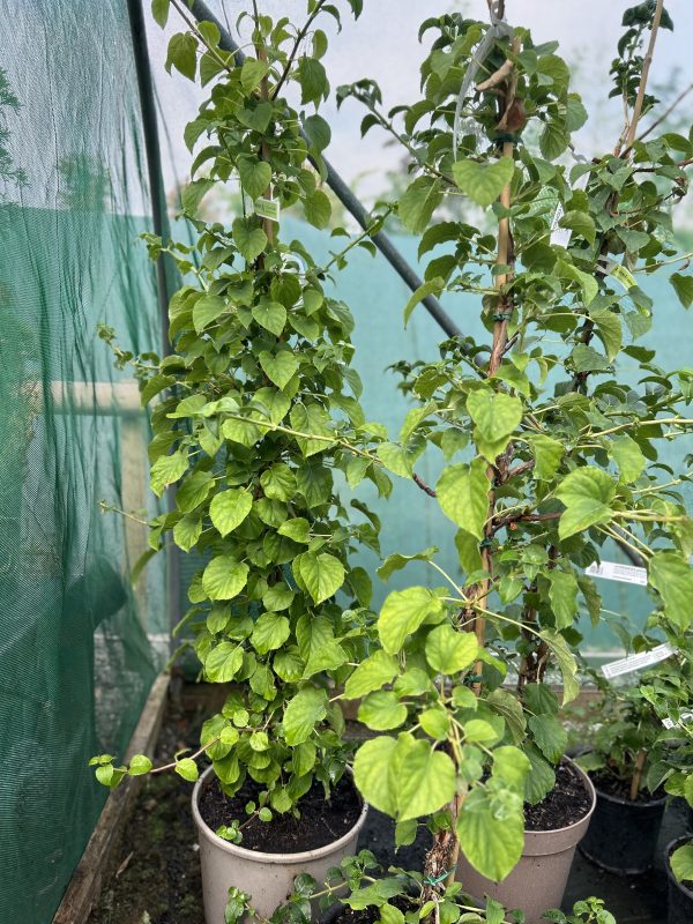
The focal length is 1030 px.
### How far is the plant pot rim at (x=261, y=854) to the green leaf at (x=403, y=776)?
0.64 m

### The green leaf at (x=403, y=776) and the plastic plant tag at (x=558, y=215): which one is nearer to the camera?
The green leaf

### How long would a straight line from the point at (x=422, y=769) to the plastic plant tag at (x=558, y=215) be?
0.96 m

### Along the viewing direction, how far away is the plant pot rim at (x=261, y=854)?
1.77 m

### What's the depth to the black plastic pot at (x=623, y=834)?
2.14 m

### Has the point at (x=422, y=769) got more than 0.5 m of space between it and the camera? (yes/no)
Yes

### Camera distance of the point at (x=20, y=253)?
1.63 m

